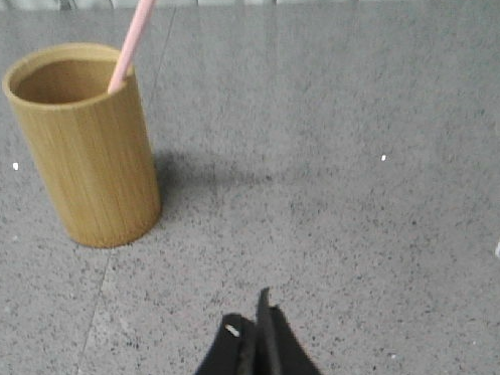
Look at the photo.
Input: Answer false or true: in the wrist camera view, the gripper is to the left of the pale pink chopstick near (136, 36).
Output: false
Input: Pushing the tall bamboo-look cylinder near (86, 145) from its left side in the image, would it travel toward the edge or the middle of the photo?
Output: the middle
Input: Which side edge, left or right, could the tall bamboo-look cylinder near (86, 145) reach with the shorter sideways trip?
Output: left
